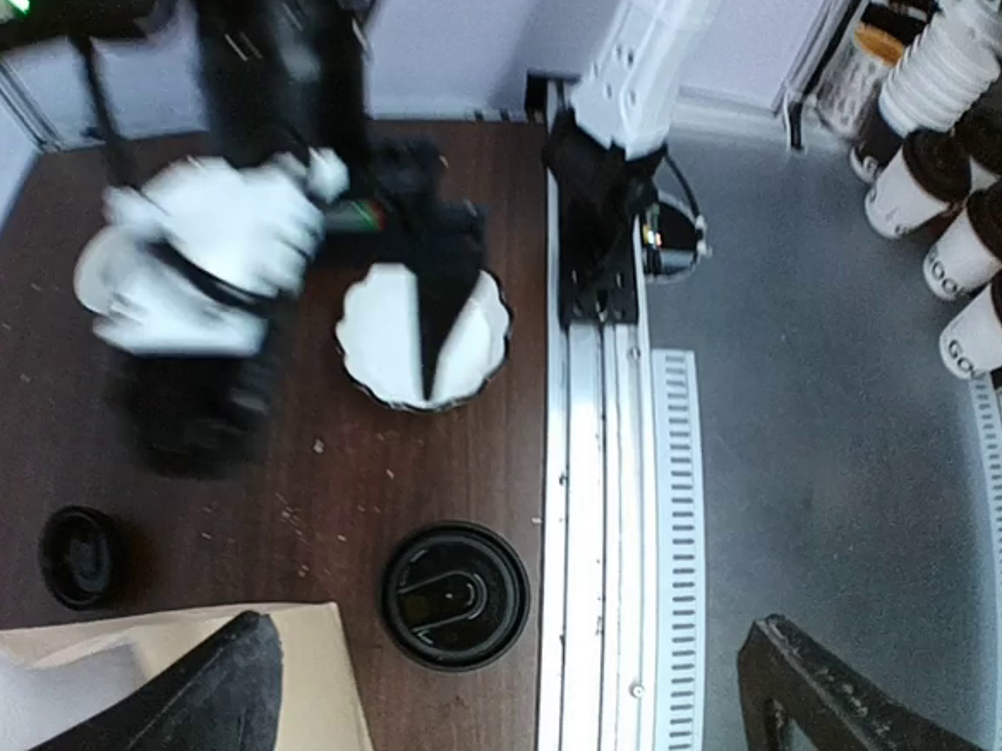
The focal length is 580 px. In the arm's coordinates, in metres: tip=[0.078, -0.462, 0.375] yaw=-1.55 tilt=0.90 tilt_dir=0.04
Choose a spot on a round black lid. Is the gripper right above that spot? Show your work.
Round black lid: at (453, 588)
Spot straight below the gripper: (518, 639)
Gap right in the image: about -0.035 m
Gap up in the image: about 0.028 m
Image right, in the arm's axes = (cos(yaw), sin(yaw)) = (cos(-1.55), sin(-1.55)) = (0.021, -1.000)
Image up, in the arm's axes = (-sin(yaw), cos(yaw)) = (1.000, 0.021)
Move = gap right * image right + gap up * image up = -0.035 * (0.021, -1.000) + 0.028 * (1.000, 0.021) = (0.027, 0.036) m
Target = tip + move = (0.078, -0.462) + (0.027, 0.036) = (0.105, -0.426) m
Distance to move = sqrt(0.027^2 + 0.036^2) = 0.045 m
Lined up (within 0.02 m)? 0.045 >= 0.02, so no
